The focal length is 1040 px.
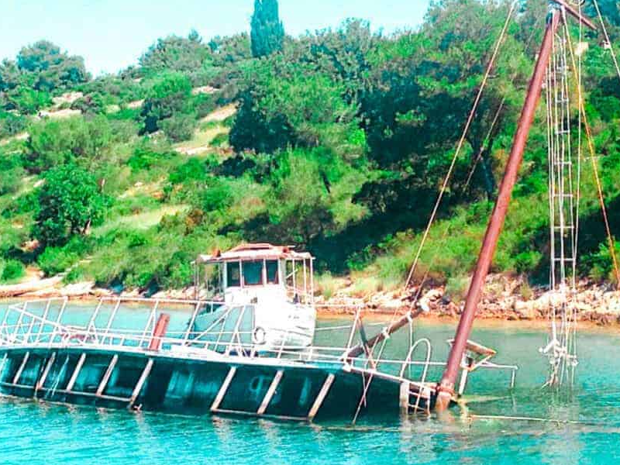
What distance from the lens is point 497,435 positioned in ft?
95.4

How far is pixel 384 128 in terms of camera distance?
70887mm

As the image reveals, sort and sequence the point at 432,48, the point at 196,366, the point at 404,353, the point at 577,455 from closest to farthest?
the point at 577,455 < the point at 196,366 < the point at 404,353 < the point at 432,48

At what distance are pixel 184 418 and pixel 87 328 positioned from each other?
6.80 metres

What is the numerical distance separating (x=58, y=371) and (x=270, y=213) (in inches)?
1430

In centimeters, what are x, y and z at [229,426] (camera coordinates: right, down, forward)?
(-248, 595, 3190)

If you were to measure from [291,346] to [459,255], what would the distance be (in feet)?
88.6

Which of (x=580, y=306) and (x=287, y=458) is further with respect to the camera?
(x=580, y=306)

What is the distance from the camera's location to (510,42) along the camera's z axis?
2672 inches

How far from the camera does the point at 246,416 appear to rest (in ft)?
108

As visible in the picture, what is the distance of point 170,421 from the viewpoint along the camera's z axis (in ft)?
109

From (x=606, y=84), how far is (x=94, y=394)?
52.6 metres

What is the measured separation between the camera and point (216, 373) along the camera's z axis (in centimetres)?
3416

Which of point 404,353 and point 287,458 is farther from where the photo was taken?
point 404,353

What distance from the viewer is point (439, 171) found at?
7062cm

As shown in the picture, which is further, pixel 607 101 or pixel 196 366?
pixel 607 101

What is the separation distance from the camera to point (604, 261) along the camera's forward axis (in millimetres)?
53544

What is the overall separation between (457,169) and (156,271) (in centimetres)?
2248

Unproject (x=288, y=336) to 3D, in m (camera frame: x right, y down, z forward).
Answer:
(-0.75, 3.67, 36.57)

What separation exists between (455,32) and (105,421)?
45085mm

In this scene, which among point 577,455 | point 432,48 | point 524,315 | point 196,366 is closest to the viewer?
point 577,455

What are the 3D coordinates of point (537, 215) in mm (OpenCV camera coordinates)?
(13445, -1032, 61450)

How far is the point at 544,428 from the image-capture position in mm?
29820
